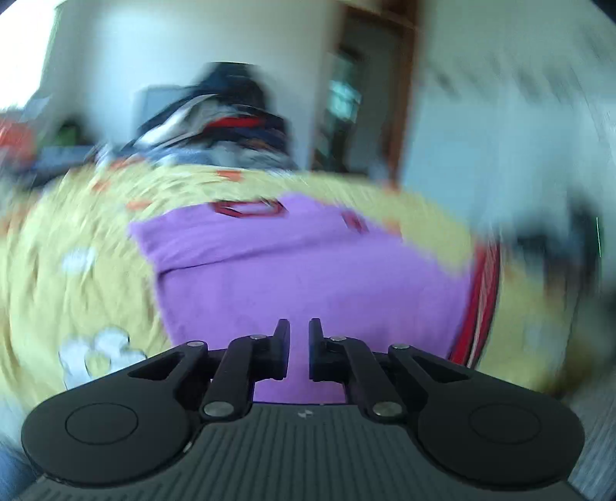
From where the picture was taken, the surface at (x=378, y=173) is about 2.07 m away.
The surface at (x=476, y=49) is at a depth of 0.86 m.
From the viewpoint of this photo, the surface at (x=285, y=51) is 2.08 m away.
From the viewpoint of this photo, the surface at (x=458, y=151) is 1.12 m away.
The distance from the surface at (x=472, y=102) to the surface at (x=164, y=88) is 2.45 m.
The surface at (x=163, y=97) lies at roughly 2.09 m from the camera.
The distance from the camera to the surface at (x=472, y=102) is 0.97 m.
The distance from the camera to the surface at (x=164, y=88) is 2.05 m.
